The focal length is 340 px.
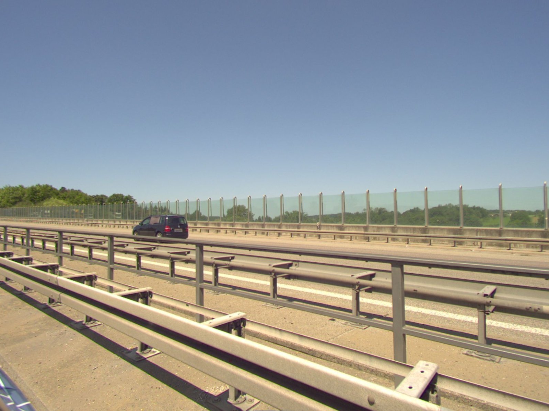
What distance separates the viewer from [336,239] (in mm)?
26002

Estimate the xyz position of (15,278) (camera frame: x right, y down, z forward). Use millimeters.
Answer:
(-5406, 1496, 7032)

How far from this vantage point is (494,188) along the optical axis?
19.9 meters

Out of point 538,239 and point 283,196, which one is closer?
point 538,239

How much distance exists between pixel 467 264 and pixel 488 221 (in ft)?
32.7

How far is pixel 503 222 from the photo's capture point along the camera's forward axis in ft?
64.1

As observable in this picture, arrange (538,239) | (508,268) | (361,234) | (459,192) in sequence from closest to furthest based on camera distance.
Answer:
(508,268), (538,239), (459,192), (361,234)

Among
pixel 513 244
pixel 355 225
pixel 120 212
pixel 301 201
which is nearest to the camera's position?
pixel 513 244

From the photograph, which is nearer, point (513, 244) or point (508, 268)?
point (508, 268)

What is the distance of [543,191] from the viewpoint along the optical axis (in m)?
18.4

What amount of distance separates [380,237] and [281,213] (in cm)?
911

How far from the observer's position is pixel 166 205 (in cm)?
4145

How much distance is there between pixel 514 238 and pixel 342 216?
1076 cm

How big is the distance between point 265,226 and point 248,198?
3392 mm

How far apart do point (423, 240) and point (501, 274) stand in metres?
12.9

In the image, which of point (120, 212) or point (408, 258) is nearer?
point (408, 258)

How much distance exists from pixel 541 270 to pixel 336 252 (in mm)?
7451

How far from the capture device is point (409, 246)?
20.9 meters

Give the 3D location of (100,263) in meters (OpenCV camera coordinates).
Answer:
(-4.93, 1.59, 9.58)

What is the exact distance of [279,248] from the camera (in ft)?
57.8

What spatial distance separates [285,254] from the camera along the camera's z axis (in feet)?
47.4

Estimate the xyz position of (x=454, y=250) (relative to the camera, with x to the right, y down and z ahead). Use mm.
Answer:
(9654, 2370, 18594)

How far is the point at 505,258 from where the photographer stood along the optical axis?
1449cm
